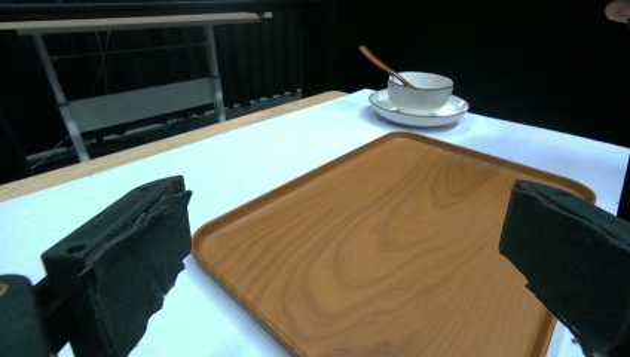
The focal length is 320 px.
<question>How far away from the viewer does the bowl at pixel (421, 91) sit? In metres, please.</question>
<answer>0.535 metres</answer>
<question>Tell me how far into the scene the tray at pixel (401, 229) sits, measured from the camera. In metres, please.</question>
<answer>0.315 metres</answer>
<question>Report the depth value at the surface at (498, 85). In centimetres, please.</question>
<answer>84.1 centimetres</answer>
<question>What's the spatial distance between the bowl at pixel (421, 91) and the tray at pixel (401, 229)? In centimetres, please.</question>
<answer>30.7 centimetres</answer>
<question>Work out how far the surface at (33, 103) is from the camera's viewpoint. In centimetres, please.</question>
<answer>166.4 centimetres</answer>
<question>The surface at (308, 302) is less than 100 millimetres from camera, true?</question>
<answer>no</answer>
